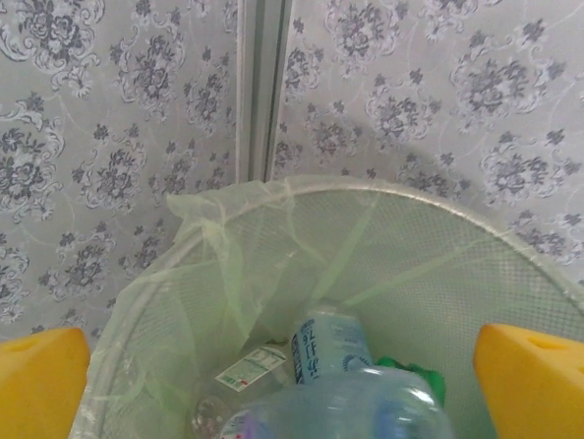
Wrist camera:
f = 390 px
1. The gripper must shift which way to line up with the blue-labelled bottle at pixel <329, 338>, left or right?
right
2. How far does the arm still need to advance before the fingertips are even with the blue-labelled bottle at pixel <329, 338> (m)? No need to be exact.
0.17 metres
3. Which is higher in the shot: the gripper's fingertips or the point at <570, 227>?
the point at <570, 227>
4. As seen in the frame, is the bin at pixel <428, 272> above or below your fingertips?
above
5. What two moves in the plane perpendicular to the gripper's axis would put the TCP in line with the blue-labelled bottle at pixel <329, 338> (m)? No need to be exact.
0.04 metres right, then 0.16 metres down
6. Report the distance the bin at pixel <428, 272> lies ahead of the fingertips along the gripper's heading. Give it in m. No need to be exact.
0.16 metres
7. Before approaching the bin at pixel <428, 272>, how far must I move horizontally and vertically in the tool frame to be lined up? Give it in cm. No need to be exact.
11 centimetres right, then 9 centimetres down
